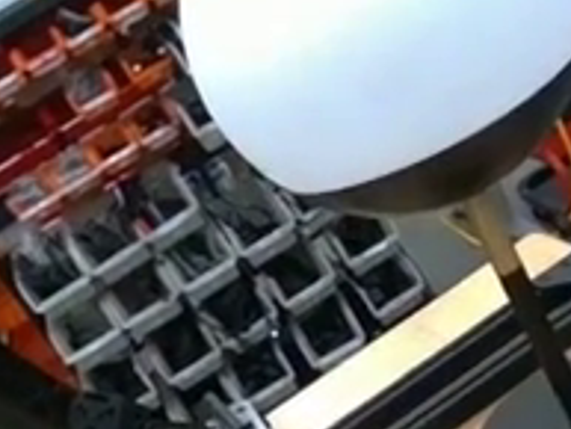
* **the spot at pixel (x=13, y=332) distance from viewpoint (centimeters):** 238
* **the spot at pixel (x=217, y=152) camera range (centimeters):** 229
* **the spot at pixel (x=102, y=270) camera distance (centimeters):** 219
